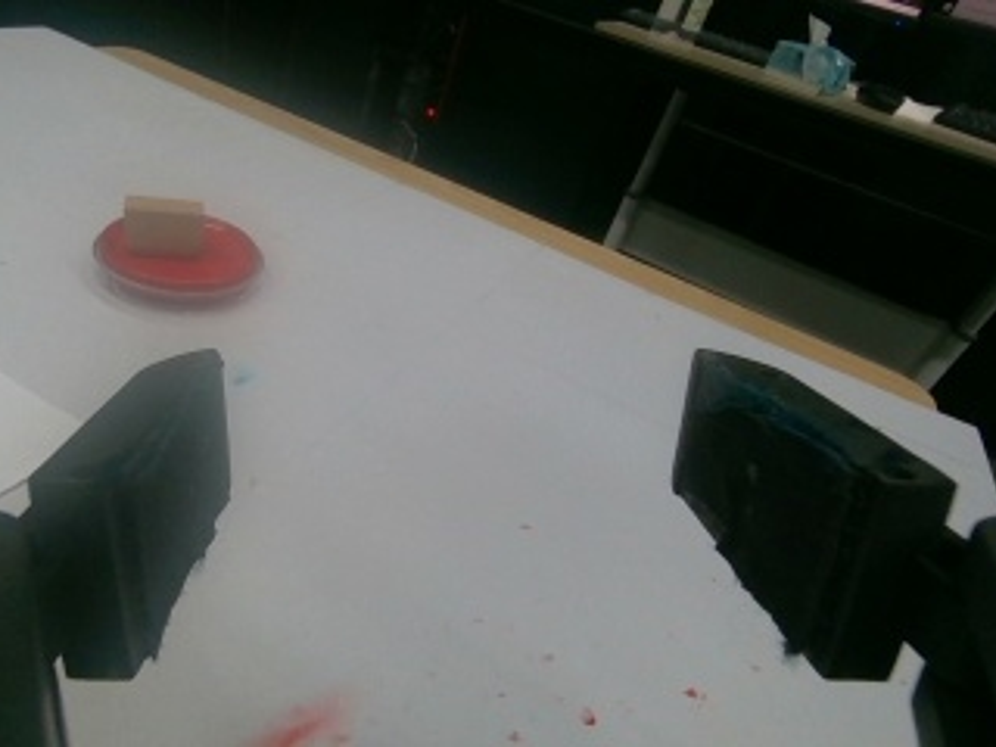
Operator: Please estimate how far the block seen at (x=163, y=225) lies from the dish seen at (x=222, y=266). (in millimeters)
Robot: 32
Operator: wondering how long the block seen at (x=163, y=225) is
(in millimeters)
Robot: 38
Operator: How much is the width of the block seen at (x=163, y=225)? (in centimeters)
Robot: 2.6
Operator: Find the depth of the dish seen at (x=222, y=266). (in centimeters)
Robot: 32.8
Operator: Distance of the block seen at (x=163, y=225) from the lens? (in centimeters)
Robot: 31.3
